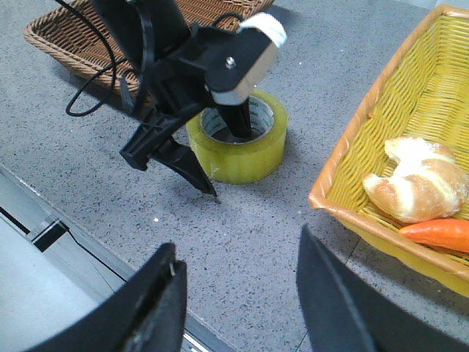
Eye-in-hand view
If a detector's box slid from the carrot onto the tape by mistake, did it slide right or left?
left
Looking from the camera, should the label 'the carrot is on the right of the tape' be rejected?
no
